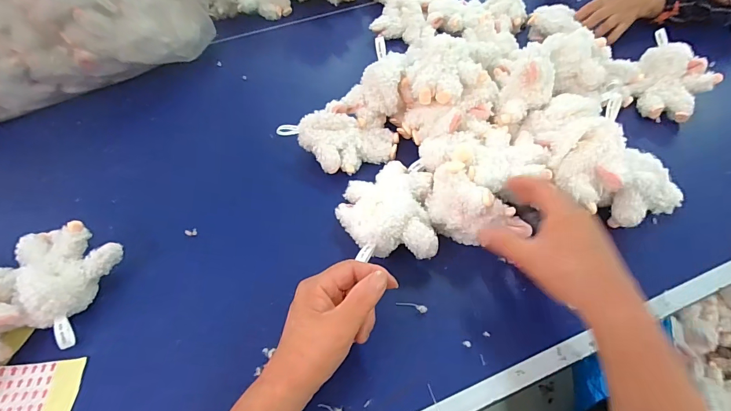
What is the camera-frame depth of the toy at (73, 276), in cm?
41.5
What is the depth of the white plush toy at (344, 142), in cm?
51.8
